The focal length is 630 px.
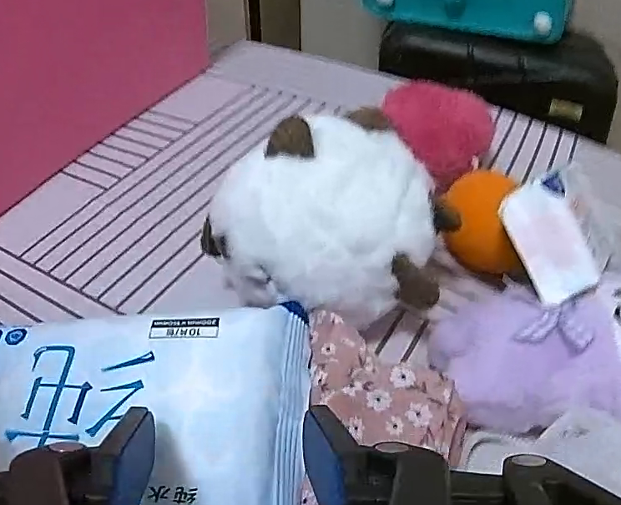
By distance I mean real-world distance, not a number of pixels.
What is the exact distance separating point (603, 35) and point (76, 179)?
911mm

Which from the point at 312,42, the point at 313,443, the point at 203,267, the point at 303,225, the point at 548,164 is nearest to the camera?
the point at 313,443

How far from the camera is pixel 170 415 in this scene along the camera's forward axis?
155mm

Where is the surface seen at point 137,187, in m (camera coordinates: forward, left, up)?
(0.295, 0.084, 0.032)

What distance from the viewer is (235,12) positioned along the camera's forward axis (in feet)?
4.095

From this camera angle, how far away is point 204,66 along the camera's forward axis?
389mm

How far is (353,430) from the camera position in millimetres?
155

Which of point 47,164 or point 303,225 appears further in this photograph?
point 47,164

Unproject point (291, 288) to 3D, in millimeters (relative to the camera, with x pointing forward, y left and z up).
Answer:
(196, 6, -11)

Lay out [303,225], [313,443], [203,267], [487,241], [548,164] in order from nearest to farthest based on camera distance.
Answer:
[313,443] → [303,225] → [487,241] → [203,267] → [548,164]

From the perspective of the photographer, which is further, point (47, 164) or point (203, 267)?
point (47, 164)

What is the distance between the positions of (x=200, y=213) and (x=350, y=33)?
0.876 metres

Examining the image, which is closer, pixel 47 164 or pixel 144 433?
pixel 144 433

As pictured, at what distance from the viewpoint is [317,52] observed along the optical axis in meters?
1.113

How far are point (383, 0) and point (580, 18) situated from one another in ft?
1.133

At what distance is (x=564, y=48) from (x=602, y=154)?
1.782ft

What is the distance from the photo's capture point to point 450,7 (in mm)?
799

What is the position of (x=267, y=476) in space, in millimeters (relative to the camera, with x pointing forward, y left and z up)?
(141, 9, -53)

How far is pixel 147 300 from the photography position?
9.43 inches

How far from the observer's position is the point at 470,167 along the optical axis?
0.957 ft

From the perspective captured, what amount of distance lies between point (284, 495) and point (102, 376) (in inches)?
2.51

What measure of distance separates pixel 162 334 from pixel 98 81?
178 mm

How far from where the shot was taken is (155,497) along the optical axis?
13.9 centimetres
